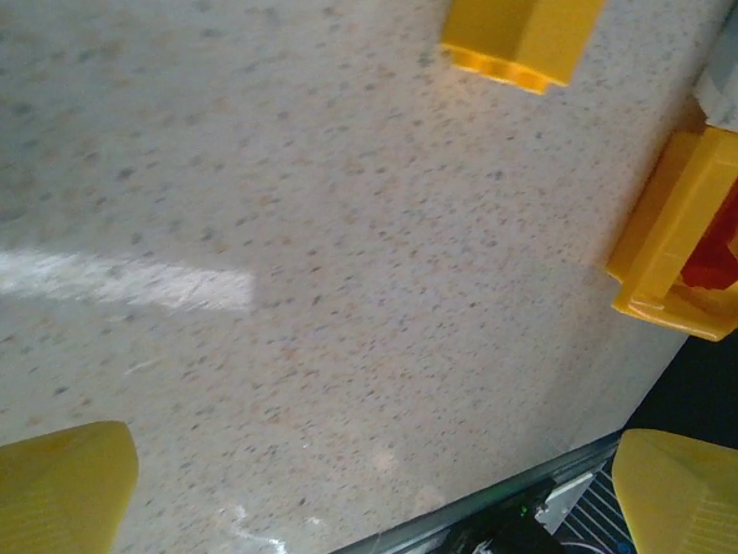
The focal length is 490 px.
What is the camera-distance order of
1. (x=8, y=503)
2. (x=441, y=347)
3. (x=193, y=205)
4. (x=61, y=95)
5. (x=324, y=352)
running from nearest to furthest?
(x=8, y=503)
(x=61, y=95)
(x=193, y=205)
(x=324, y=352)
(x=441, y=347)

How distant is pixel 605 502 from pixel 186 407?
2.513ft

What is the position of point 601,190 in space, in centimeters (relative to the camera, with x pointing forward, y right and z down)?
(27.8, 13.4, -5.0)

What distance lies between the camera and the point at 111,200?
0.397 ft

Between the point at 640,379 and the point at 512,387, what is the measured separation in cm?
33.6

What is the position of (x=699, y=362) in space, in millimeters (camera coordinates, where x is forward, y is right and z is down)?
(662, 454, 117)

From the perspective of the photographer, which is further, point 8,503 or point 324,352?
point 324,352

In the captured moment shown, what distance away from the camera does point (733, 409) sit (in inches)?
25.01

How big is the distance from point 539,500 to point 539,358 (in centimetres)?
29.2

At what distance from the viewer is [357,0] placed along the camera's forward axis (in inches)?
5.23

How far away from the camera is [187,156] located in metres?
0.13

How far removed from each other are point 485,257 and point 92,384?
0.574 ft

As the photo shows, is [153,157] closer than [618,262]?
Yes

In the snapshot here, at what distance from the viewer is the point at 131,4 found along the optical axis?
103 mm

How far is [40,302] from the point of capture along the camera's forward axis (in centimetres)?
12.4

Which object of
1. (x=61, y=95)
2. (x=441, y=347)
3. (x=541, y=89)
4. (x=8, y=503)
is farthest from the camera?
(x=441, y=347)

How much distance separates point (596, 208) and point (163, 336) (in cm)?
24.7

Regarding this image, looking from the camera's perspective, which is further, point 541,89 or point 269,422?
point 269,422

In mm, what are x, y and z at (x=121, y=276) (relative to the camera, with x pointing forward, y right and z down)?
(133, -68, 0)

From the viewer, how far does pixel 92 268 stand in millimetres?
127

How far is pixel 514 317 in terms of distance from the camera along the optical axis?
0.965 feet

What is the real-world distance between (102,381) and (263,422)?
73 mm

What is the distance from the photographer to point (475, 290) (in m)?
0.25
